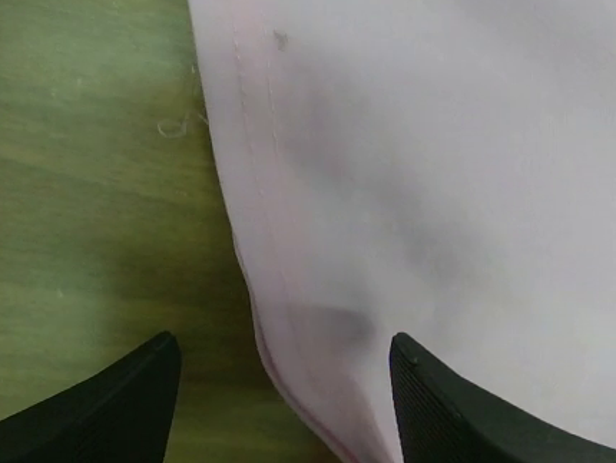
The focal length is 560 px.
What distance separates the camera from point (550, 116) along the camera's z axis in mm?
155

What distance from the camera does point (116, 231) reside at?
0.144m

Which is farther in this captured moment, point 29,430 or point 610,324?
point 610,324

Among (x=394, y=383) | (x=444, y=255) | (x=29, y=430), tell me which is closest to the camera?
(x=29, y=430)

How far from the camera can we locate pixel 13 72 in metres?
0.133

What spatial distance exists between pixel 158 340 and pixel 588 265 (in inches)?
4.90

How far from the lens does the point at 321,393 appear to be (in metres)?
0.158

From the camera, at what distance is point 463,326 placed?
0.164 metres

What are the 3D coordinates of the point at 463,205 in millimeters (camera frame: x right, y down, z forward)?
(43, -7, 156)

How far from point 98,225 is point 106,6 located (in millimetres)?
52

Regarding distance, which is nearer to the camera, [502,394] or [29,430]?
[29,430]

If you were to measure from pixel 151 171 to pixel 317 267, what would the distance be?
0.164 feet

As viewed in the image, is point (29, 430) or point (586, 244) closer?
point (29, 430)

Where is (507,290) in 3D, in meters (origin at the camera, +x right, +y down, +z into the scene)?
(0.059, 0.017, 0.164)

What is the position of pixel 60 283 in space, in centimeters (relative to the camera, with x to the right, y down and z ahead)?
(-6.4, 1.3, 14.4)

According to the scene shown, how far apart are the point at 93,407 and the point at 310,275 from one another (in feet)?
0.242

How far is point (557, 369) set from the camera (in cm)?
17.1

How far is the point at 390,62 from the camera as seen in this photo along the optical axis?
14.6 cm

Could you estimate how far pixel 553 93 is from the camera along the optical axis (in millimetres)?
154

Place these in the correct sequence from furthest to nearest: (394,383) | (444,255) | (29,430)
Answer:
1. (444,255)
2. (394,383)
3. (29,430)

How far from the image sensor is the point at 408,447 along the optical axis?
0.385ft

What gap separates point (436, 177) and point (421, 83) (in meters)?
0.025

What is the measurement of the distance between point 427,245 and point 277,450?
0.075m
